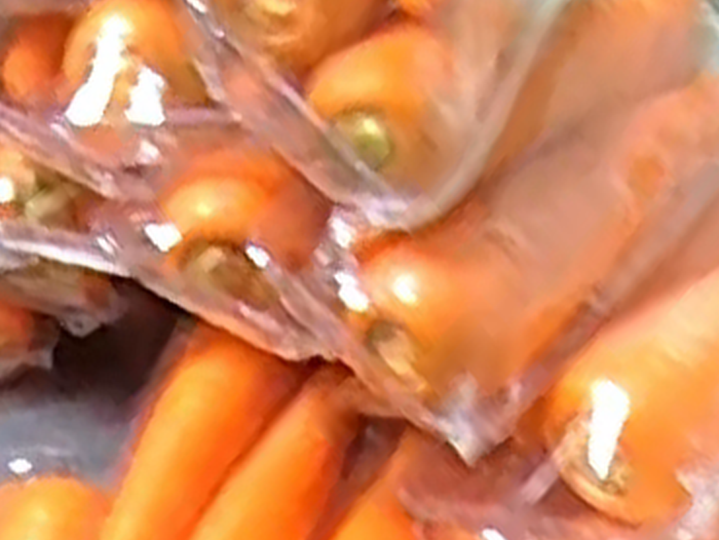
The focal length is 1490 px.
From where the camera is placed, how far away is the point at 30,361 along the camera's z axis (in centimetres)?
69.5

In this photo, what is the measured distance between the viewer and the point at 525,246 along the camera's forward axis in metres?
0.438

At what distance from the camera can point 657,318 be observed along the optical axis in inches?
17.43

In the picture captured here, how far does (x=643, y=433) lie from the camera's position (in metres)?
0.424

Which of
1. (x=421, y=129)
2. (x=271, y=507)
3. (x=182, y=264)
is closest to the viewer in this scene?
(x=421, y=129)

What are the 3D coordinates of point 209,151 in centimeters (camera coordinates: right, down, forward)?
(-4.7, -3.7, 46.2)

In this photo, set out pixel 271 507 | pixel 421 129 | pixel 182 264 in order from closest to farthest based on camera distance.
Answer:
pixel 421 129 < pixel 182 264 < pixel 271 507

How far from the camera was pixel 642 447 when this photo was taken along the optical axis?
42.5 centimetres

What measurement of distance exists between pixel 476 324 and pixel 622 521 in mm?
67

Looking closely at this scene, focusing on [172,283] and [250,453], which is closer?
[172,283]

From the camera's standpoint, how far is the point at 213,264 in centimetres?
45.8

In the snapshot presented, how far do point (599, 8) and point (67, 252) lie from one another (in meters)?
0.212

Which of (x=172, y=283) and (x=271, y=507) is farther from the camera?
(x=271, y=507)

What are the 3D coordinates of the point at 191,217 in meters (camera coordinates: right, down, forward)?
(-0.052, -0.016, 0.465)

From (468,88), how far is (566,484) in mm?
117

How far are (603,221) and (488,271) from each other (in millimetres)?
46

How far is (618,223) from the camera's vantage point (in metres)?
0.465

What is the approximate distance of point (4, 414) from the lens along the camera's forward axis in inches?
27.35

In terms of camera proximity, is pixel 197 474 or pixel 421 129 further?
pixel 197 474

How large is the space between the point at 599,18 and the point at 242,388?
0.194 meters

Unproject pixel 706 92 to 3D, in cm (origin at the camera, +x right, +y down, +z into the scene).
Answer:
(11.9, -6.1, 52.8)

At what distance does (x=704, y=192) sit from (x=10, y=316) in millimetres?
329

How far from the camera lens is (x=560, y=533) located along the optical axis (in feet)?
1.397
